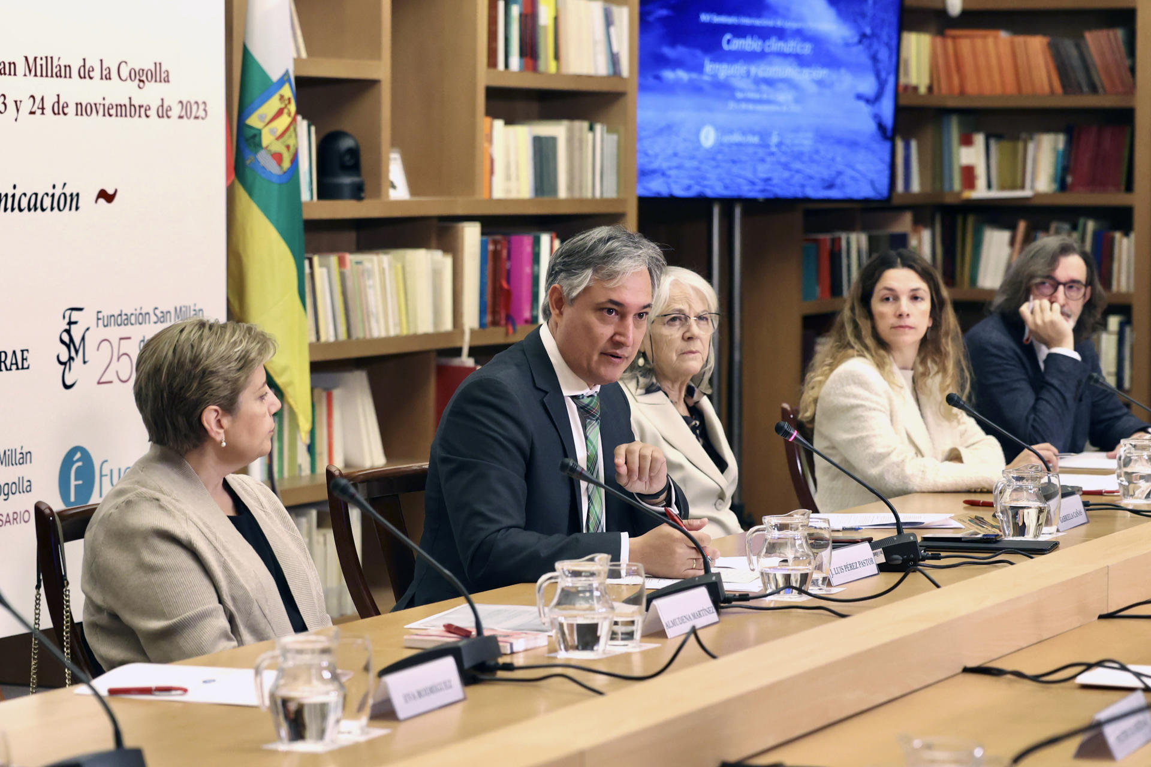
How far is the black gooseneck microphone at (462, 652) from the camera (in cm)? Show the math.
Edges: (339, 476), (390, 673)
Real size across the line of sight ≈ 23.4 cm
Size in pixels = √((390 − 339)² + (673 − 476)²) = 203 px
Focal length ≈ 2680 px
Depth = focal length × real size / size in pixels = 2680 × 23.4 / 203 = 308.9 cm
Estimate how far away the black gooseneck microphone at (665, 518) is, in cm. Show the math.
Edges: (564, 458), (725, 597)
Real size across the line of sight ≈ 29.4 cm
Size in pixels = √((725 − 564)² + (597 − 458)²) = 213 px
Depth = focal length × real size / size in pixels = 2680 × 29.4 / 213 = 369.9 cm
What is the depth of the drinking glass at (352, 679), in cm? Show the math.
Edges: (352, 637), (358, 734)
Real size across the line of sight ≈ 9.7 cm
Size in pixels = √((358 − 352)² + (734 − 637)²) = 97 px
Depth = focal length × real size / size in pixels = 2680 × 9.7 / 97 = 268.0 cm
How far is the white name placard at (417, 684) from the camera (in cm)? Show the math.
Edges: (389, 699), (459, 674)
Real size across the line of sight ≈ 7.9 cm
Size in pixels = √((459 − 389)² + (699 − 674)²) = 74 px
Depth = focal length × real size / size in pixels = 2680 × 7.9 / 74 = 286.1 cm
